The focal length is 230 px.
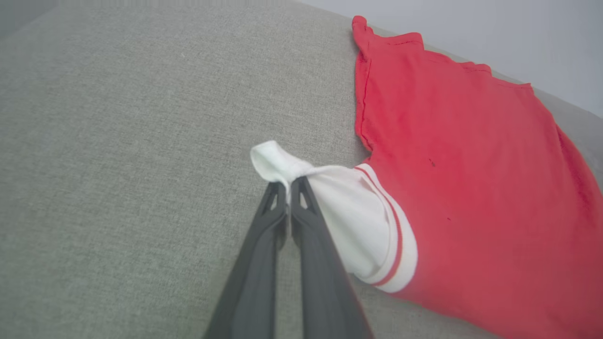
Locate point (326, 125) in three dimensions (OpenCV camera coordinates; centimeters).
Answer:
(2.6, -3.6, 22.2)

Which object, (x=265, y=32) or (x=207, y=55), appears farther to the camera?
(x=265, y=32)

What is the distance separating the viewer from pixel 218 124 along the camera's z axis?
0.200 metres

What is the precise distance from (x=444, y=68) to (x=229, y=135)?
332mm

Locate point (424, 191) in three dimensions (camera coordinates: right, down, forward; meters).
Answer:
(0.112, 0.026, 0.205)

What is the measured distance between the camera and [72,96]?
18.8 cm

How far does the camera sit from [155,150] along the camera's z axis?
7.01 inches

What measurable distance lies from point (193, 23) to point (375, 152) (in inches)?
10.23

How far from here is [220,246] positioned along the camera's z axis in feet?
0.513

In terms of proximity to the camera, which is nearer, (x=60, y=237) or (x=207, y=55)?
(x=60, y=237)

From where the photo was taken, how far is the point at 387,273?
0.130 m

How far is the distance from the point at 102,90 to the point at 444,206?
1.041ft

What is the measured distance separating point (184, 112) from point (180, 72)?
0.172 ft

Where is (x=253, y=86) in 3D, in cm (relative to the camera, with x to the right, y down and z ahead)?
(-4.6, -7.5, 23.0)

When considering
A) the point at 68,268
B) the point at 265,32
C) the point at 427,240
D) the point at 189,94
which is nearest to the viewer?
the point at 68,268

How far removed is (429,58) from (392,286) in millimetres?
327

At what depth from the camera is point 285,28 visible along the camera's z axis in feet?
1.012

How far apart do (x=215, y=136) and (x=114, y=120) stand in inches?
3.21

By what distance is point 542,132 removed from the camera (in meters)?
0.304

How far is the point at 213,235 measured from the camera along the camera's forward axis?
15.8cm

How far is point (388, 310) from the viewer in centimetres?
16.1

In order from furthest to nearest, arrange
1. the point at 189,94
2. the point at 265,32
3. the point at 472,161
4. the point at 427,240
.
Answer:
the point at 265,32, the point at 472,161, the point at 189,94, the point at 427,240

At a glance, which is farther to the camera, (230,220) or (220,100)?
(220,100)
